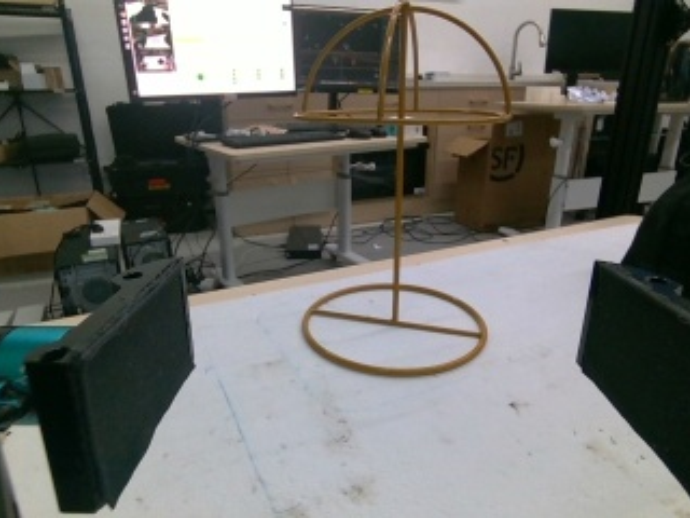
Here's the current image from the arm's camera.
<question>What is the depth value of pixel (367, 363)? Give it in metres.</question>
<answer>0.359 m</answer>
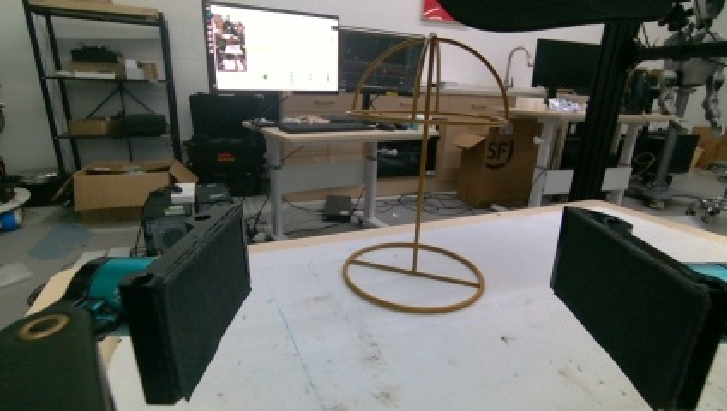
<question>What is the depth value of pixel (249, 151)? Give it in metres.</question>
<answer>2.785 m</answer>
